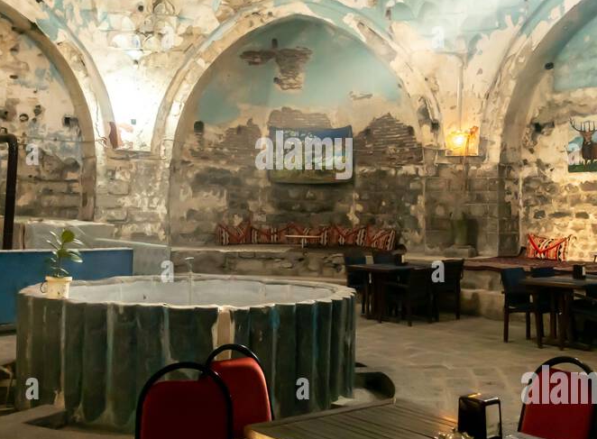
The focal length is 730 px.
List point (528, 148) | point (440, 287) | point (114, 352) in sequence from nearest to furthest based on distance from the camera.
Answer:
point (114, 352) < point (440, 287) < point (528, 148)

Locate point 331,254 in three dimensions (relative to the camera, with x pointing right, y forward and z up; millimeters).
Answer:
(597, 13217, -631)

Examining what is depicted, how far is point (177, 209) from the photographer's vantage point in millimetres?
14159

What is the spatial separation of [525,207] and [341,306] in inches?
322

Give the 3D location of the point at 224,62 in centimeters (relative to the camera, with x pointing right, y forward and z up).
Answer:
(-144, 1404, 304)

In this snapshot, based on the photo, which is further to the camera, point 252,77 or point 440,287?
point 252,77

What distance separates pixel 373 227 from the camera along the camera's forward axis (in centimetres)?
1413

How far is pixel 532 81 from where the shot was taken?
1240 cm

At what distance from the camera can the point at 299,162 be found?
14675mm

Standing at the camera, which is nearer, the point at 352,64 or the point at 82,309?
the point at 82,309

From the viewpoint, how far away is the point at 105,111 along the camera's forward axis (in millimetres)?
12677

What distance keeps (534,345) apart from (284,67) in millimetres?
8287

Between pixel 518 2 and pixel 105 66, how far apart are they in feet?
23.2

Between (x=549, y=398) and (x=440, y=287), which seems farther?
(x=440, y=287)

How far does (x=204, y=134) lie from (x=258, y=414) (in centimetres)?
1158

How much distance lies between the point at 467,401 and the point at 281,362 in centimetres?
271

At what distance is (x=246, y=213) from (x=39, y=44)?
4.98m

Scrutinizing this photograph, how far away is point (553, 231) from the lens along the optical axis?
12.3 metres

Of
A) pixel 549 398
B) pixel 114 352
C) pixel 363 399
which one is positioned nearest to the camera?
pixel 549 398

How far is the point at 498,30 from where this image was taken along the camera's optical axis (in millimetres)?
12102

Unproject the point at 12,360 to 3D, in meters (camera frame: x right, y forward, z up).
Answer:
(-2.59, 6.66, -1.27)

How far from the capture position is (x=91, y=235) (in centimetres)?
1104

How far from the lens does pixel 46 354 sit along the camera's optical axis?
5.26m
